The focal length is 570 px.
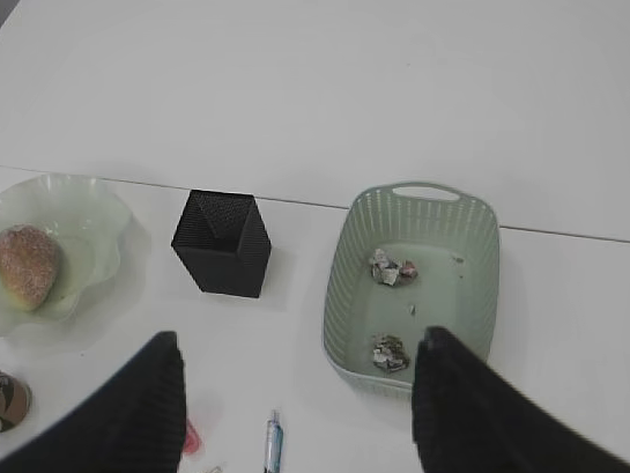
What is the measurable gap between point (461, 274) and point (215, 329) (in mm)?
283

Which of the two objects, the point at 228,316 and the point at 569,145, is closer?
the point at 228,316

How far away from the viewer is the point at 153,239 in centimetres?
72.0

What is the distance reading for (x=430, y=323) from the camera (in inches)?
24.10

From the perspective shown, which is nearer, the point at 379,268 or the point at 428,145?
the point at 379,268

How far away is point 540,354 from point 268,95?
504mm

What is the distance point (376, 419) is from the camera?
56.8 cm

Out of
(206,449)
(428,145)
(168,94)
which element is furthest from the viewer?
(168,94)

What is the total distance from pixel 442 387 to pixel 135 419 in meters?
0.051

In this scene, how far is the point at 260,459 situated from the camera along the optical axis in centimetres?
56.3

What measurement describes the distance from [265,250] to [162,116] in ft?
1.016

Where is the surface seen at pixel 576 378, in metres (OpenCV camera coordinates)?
(0.254, 0.138, 0.565)

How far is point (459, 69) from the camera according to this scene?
2.628 feet

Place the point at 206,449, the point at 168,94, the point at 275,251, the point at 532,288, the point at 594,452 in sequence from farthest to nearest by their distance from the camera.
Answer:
the point at 168,94 > the point at 275,251 > the point at 532,288 > the point at 206,449 > the point at 594,452

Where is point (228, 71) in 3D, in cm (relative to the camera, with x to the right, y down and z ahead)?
(-13.3, -25.5, 86.7)

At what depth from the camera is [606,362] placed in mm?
569

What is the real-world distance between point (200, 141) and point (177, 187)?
0.083 m

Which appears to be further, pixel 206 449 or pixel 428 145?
pixel 428 145

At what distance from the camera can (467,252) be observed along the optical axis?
2.094 ft

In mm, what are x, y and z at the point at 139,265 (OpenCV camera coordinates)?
(-219, 36, 703)

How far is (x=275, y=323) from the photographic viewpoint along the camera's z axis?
0.638 meters

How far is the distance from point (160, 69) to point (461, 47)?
46.1cm

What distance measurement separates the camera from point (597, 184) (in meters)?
0.675
